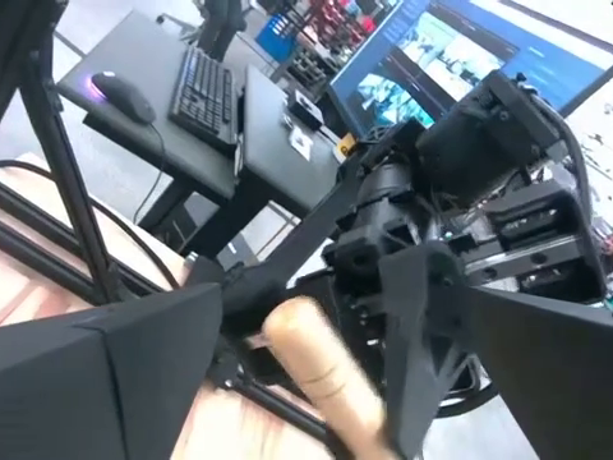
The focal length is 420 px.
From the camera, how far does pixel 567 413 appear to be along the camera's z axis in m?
0.073

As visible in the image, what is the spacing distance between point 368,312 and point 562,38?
72.3 cm

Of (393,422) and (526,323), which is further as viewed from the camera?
(393,422)

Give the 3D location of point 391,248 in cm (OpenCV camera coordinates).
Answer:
(4.1, 0.9, 20.1)

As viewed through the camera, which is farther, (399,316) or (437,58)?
(437,58)

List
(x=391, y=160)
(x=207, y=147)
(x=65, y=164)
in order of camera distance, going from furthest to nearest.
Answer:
(x=207, y=147) > (x=65, y=164) > (x=391, y=160)

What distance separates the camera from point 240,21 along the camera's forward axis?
3.482m

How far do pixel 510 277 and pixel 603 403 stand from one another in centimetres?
12.1

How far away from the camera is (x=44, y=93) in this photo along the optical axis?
1.319ft

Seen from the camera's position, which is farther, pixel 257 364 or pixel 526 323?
pixel 257 364

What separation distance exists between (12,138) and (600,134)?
557.7cm

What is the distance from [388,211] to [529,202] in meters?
0.077

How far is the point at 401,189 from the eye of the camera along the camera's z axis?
9.74 inches

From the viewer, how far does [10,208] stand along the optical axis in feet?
1.719

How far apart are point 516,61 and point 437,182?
62.1 centimetres

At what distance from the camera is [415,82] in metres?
0.940

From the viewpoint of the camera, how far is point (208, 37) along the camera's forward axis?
3265 millimetres

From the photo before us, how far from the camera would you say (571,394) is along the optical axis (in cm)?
7.3

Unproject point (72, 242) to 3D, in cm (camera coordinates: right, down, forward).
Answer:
(-31.5, 1.6, 55.1)

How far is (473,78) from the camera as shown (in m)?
0.811

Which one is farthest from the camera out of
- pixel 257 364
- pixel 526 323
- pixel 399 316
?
pixel 257 364

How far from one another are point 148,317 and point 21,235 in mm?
541

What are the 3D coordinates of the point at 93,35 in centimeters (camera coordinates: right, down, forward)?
(-141.3, -129.4, 272.3)
